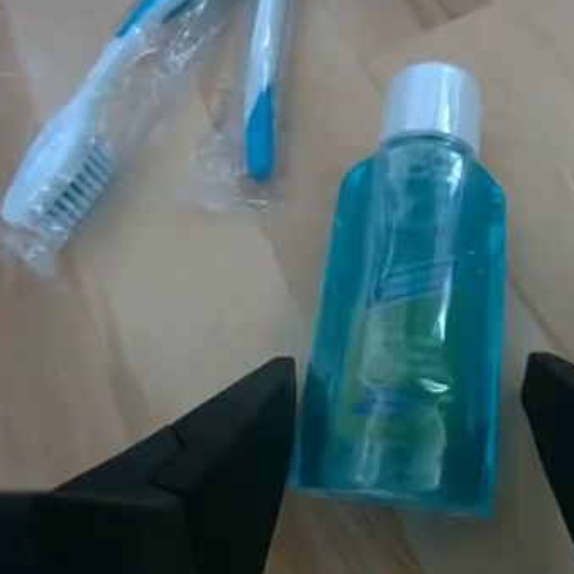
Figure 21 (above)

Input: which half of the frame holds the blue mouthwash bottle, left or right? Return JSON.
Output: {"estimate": "right"}
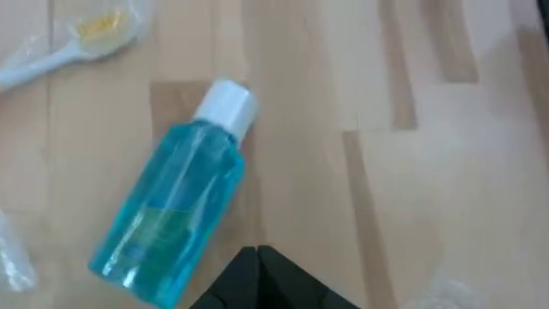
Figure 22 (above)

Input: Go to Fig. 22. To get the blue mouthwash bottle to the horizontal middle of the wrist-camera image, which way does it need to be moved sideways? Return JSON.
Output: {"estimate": "right"}
